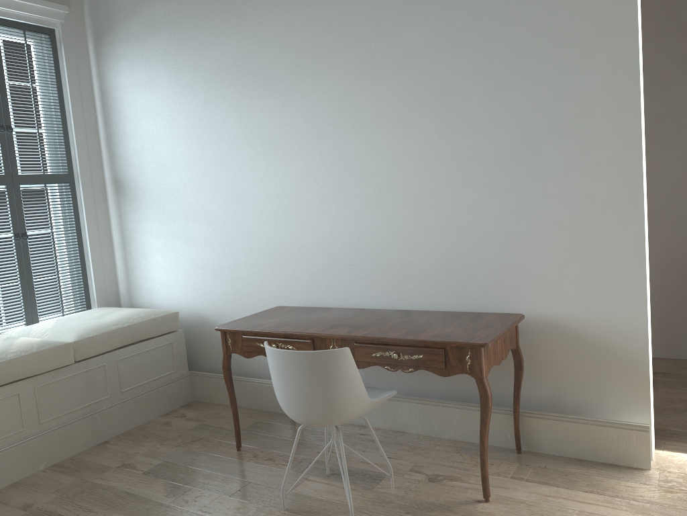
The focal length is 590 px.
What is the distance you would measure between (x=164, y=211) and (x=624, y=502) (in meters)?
3.13

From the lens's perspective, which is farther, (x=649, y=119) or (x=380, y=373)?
(x=649, y=119)

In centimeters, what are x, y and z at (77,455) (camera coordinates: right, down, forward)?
(-144, 107, 323)

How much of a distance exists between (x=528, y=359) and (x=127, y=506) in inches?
76.6

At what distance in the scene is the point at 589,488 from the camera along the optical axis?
2.43 metres

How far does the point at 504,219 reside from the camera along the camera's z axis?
282 centimetres

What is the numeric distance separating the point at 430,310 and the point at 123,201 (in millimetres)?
2443

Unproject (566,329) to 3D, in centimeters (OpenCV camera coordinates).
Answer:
(102, 33, 273)

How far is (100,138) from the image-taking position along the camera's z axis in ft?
14.0

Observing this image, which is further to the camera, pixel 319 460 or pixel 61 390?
pixel 61 390

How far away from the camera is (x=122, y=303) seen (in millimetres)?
4376

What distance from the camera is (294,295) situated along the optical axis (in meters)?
3.53

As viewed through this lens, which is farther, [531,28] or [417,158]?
[417,158]

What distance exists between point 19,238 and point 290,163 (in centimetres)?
182

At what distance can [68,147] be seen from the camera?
406 cm

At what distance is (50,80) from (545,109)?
10.5 ft

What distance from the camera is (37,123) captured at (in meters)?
3.87

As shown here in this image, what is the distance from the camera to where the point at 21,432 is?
9.82 ft

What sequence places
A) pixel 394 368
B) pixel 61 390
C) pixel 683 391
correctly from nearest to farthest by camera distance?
pixel 394 368 < pixel 61 390 < pixel 683 391

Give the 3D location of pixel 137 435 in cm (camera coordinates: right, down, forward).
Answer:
(-119, 102, 345)

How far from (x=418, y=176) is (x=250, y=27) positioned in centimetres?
136

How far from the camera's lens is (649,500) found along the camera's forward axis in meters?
2.30

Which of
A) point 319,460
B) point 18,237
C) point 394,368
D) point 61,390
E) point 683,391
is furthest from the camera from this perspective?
point 18,237
